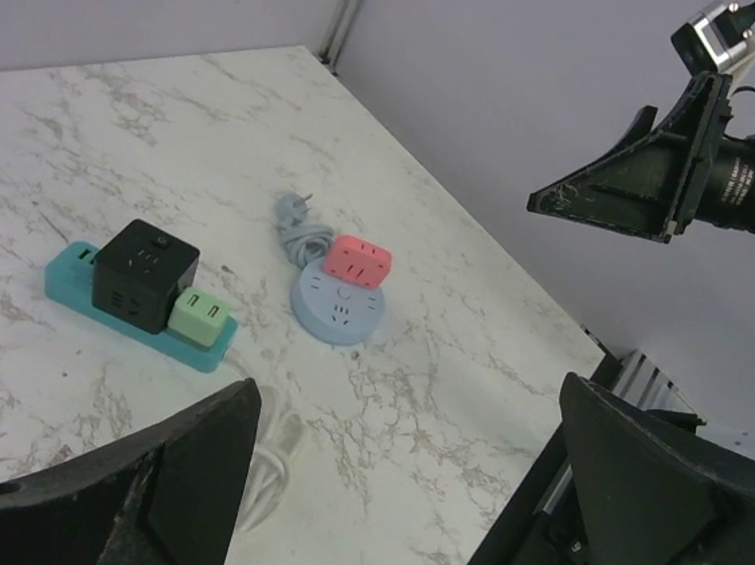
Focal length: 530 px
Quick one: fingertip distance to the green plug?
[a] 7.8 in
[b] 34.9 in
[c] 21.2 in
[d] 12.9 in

[d]

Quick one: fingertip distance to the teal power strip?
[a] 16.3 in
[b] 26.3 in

[a]

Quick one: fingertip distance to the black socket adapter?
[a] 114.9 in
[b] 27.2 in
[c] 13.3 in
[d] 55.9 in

[c]

